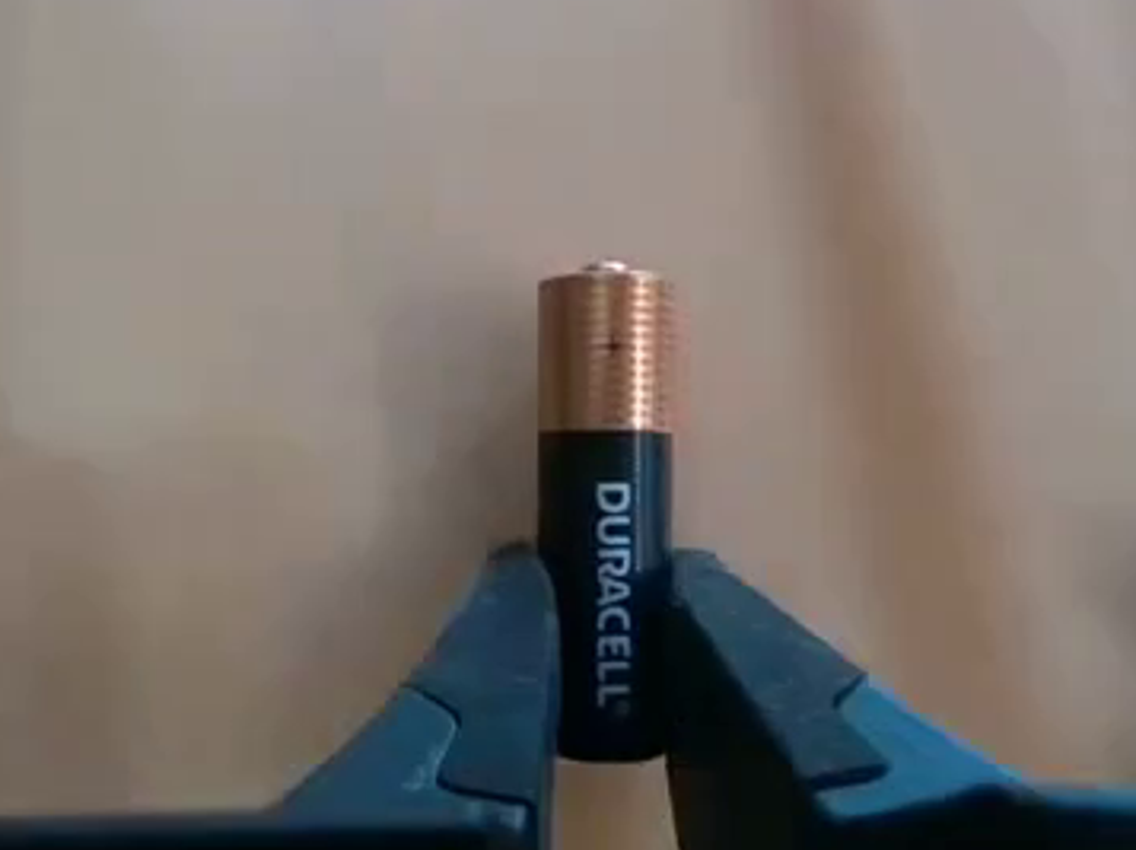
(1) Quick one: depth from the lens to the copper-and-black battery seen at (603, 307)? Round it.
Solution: It's about 10 cm away.
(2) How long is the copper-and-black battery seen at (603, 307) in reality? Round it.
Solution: Roughly 5 cm.
